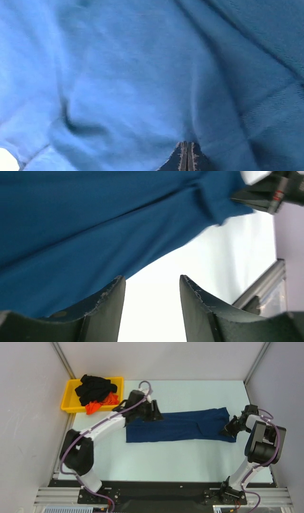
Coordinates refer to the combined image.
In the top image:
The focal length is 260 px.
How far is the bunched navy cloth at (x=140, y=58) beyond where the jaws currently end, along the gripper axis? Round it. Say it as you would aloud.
Three centimetres.

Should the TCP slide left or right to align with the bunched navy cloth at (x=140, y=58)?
Left.

